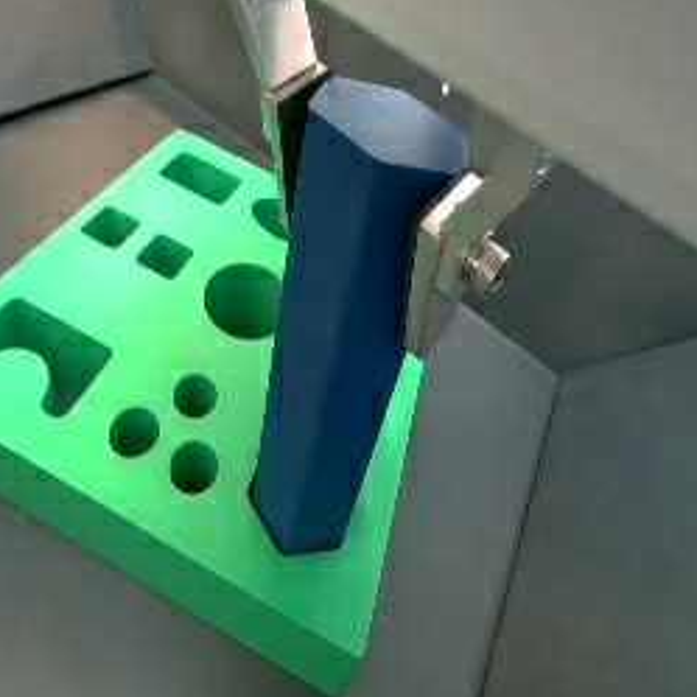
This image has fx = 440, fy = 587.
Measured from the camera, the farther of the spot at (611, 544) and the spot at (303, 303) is the spot at (611, 544).
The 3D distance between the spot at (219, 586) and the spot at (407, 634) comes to 10.7 centimetres.
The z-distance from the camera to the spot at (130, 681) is 19.4 centimetres.
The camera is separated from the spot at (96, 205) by 27.9 centimetres.
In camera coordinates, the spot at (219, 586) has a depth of 18.6 centimetres.
